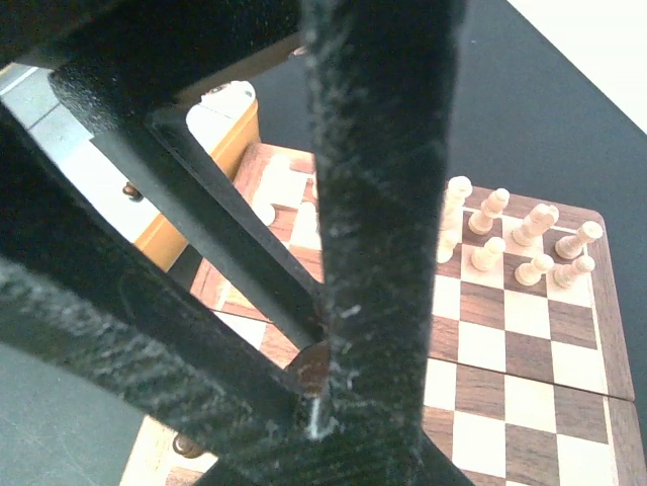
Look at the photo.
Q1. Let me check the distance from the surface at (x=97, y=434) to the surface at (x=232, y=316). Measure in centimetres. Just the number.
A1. 10.8

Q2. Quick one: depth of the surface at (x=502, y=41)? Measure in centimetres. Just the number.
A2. 45.0

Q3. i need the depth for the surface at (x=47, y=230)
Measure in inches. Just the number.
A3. 1.4

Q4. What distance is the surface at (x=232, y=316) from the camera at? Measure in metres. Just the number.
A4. 0.253

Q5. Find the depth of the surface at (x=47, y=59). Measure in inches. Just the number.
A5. 2.8

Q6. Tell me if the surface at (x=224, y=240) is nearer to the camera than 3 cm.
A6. no

